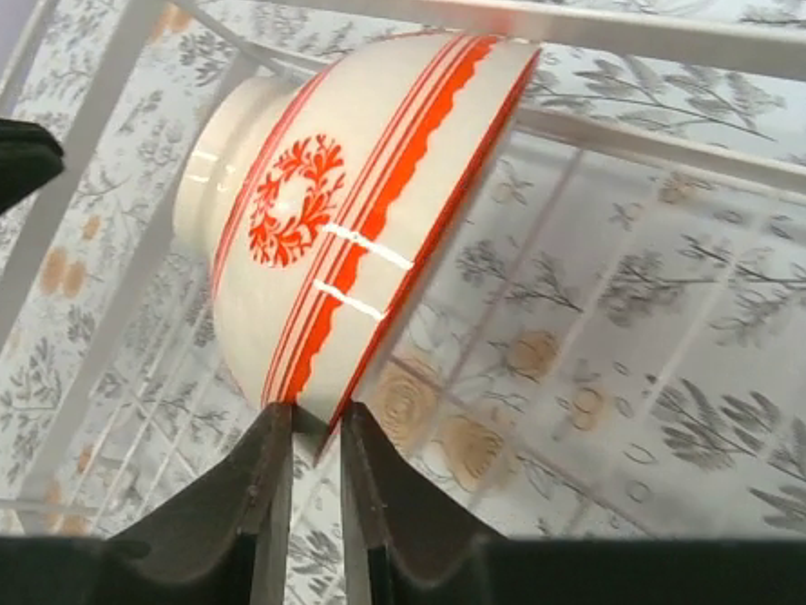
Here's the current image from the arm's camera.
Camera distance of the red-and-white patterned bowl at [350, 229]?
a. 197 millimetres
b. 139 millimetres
b.
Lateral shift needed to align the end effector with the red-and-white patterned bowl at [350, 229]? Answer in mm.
Right by 7 millimetres.
